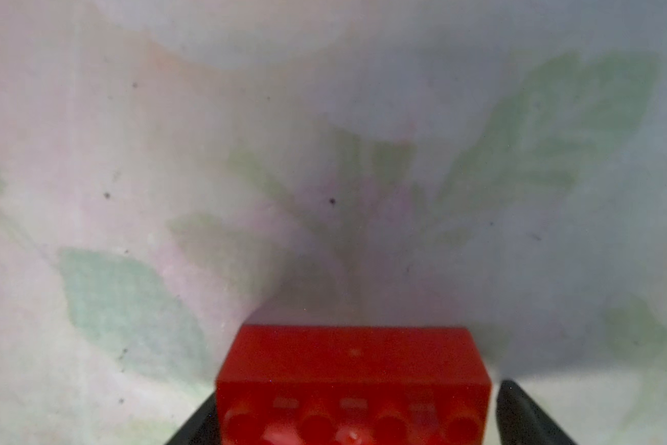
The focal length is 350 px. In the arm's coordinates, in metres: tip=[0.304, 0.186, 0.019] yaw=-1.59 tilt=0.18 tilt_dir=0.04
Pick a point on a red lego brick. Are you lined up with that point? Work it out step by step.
Red lego brick: at (343, 405)
Where the gripper would land: (359, 398)
Gap right in the image ≈ -0.003 m
Gap up in the image ≈ 0.012 m, after correcting for the viewing angle (in raw pixels, the point is below the landing spot)
Image right, in the arm's axes = (cos(yaw), sin(yaw)) = (cos(-1.59), sin(-1.59)) = (-0.019, -1.000)
Image up, in the arm's axes = (-sin(yaw), cos(yaw)) = (1.000, -0.019)
Move = gap right * image right + gap up * image up = -0.003 * (-0.019, -1.000) + 0.012 * (1.000, -0.019) = (0.012, 0.003) m
Target = tip + move = (0.304, 0.186) + (0.012, 0.003) = (0.316, 0.189) m
Distance to move = sqrt(0.012^2 + 0.003^2) = 0.012 m
Lined up (within 0.02 m)? 0.012 < 0.02, so yes
